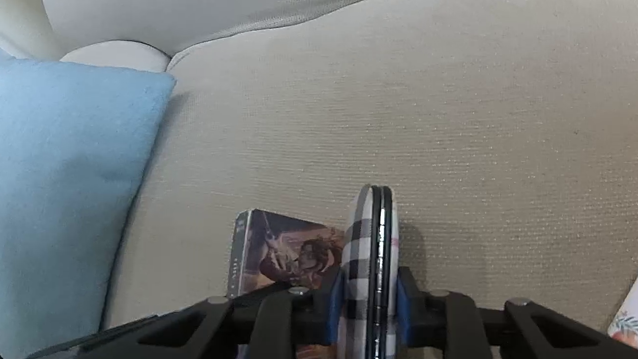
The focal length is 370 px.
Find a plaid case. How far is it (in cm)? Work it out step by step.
Pixel: (365, 276)
Edge pixels: (344, 275), (398, 276)
Apparent span = √((398 − 344)² + (276 − 275)²) = 54 px
Physical span ≈ 1.9 cm
Distance = focal length × physical span / apparent span = 370 × 1.9 / 54 = 13.0 cm
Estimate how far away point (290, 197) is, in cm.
22.7
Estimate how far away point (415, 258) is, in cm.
18.5
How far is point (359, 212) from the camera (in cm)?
13.5
